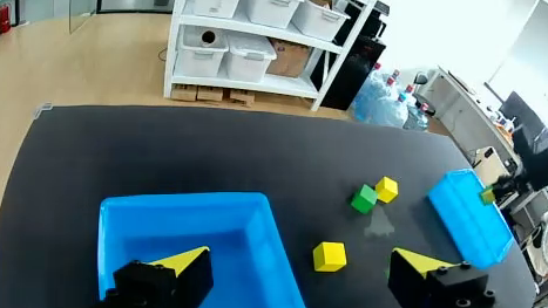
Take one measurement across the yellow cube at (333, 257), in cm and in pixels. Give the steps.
Physical span ~ 4.0 cm
Opposite edges: (313, 257), (345, 257)
Apparent span = 345 - 313 = 32 px
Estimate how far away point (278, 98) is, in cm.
182.4
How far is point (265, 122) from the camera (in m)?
0.44
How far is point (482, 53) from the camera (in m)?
2.64
